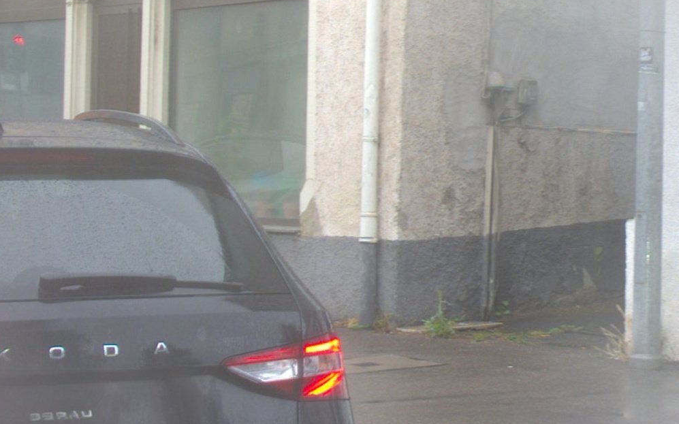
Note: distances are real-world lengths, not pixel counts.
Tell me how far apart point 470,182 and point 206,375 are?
414 inches

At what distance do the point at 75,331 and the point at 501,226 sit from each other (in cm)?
1092

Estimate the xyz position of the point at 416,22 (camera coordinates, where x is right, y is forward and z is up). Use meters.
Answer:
(0.51, 15.49, 1.25)

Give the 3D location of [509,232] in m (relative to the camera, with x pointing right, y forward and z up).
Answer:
(1.17, 16.08, -0.14)

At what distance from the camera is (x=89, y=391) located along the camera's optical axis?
517 centimetres

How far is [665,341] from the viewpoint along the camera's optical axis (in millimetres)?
13004

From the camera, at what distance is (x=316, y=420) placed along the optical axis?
541 cm

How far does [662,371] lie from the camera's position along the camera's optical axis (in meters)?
13.0

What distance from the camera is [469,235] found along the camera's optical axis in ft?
51.8

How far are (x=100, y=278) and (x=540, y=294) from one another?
1123 centimetres

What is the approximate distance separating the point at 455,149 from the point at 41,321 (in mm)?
10513

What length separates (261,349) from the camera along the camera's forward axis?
5.34m

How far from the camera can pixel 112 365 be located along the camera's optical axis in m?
5.25

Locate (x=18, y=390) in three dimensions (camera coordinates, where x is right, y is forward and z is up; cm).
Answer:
(-70, 517, -39)

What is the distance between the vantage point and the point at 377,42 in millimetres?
15846

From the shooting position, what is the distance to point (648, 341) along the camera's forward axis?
13.5 m
